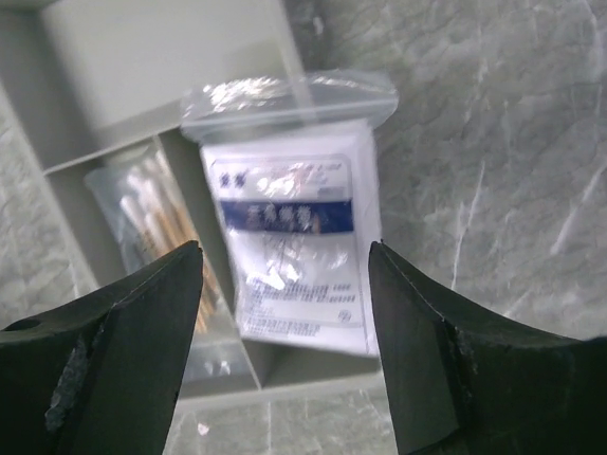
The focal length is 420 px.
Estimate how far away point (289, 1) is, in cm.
18.9
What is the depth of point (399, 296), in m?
0.10
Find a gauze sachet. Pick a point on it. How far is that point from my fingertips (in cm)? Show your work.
Where the fingertips would meet: at (284, 250), depth ≈ 14.9 cm
Gauze sachet: at (293, 182), depth ≈ 15.2 cm
Forward = object depth - fingertip depth = 15.2 - 14.9 = 0.3 cm
Right of the fingertips ≈ 0.3 cm
Down from the fingertips ≈ -2.4 cm
Straight-line distance = sqrt(forward^2 + right^2 + down^2) = sqrt(0.3^2 + 0.3^2 + (-2.4)^2) = 2.4 cm
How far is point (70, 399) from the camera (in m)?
0.06
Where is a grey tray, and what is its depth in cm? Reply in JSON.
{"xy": [91, 37], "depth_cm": 21.3}
